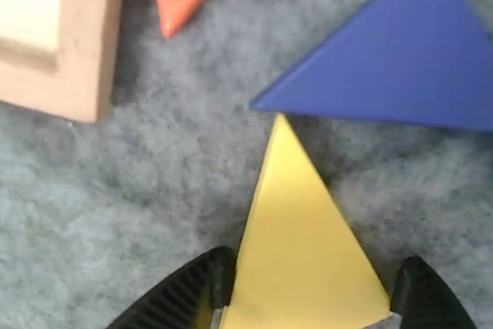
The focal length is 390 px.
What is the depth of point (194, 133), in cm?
9.8
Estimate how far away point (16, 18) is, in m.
0.087
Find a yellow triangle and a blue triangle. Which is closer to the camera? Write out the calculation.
Yellow triangle: at (309, 289), depth ≈ 11.3 cm
Blue triangle: at (414, 60), depth ≈ 8.1 cm
Comparison: 8.1 < 11.3
Answer: blue triangle
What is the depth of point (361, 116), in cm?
8.6
